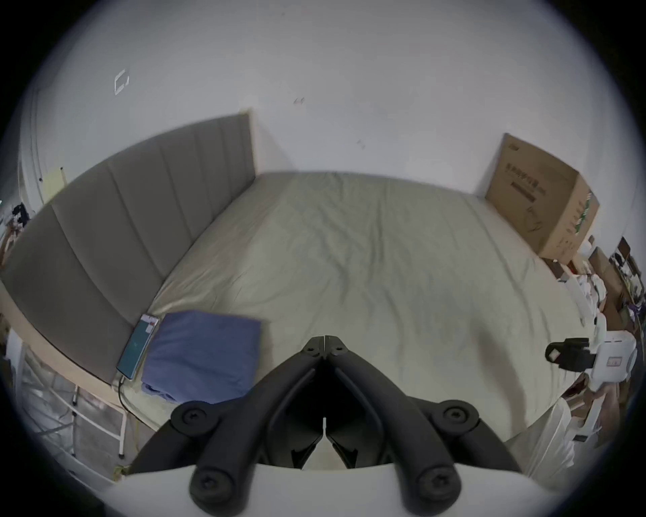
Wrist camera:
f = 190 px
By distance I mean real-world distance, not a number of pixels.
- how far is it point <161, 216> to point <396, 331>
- approx 61.6 cm
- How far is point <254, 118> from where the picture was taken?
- It's 78.9 cm away.
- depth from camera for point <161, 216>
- It's 37.0 cm away.
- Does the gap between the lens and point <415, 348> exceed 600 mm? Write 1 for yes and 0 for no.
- 0
